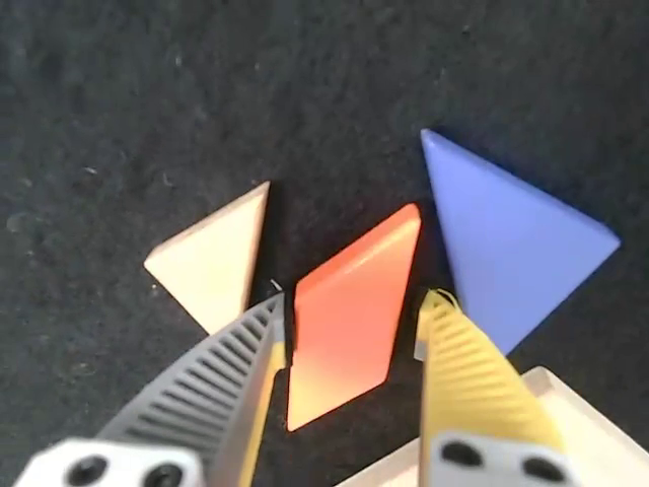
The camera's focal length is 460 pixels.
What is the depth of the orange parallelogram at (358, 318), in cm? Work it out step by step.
True size ~ 2.4 cm
Endpoints: (294, 304), (396, 327)
Apparent size = sqrt((396 - 294)**2 + (327 - 304)**2) = 105 px
Distance from the camera = focal length * true size / apparent size = 460 * 2.4 / 105 = 10.5 cm
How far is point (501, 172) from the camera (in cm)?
9.0
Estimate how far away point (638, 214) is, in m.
0.096
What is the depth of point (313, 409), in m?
0.128
